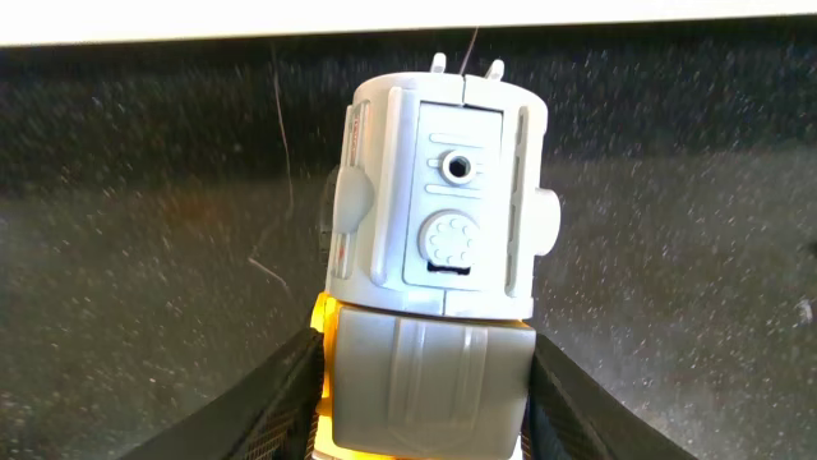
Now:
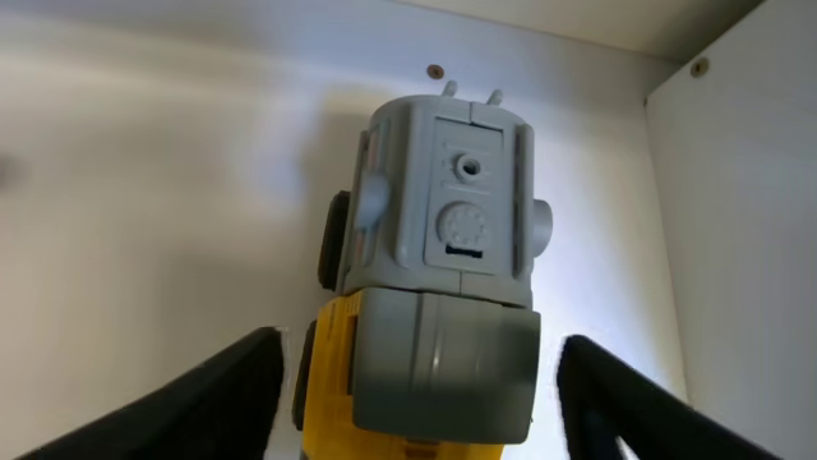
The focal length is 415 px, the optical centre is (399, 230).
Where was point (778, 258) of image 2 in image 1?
out of view
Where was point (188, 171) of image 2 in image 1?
out of view
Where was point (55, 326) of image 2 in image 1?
out of view
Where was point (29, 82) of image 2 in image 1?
out of view
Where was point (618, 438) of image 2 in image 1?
on the gripper
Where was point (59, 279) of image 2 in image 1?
out of view
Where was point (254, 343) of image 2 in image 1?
on the gripper
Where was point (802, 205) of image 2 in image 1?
out of view
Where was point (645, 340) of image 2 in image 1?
out of view
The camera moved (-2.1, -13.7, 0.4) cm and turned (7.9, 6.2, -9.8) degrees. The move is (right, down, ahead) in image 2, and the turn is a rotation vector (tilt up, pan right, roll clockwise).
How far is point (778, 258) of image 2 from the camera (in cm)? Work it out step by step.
Same point in image 1: out of view, so can't triangulate
Estimated depth ≈ 14.3 cm
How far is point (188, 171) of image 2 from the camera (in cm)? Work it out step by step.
Same point in image 1: out of view, so can't triangulate
Estimated depth ≈ 15.1 cm
